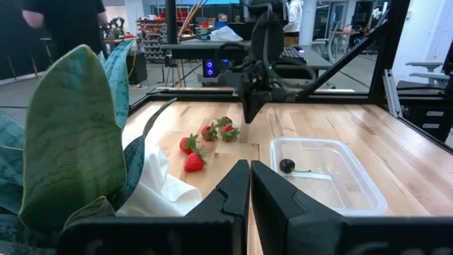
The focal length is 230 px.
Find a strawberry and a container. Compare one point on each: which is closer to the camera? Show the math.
Strawberry: pixel (187, 144), depth ~ 45.8 cm
Container: pixel (338, 184), depth ~ 37.4 cm
Compare the depths: 37.4 < 45.8
Closer to the camera: container
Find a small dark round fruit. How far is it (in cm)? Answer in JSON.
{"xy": [287, 163], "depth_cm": 40.2}
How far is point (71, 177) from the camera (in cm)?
11.2
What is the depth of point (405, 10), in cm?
62.1
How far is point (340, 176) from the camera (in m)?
0.383
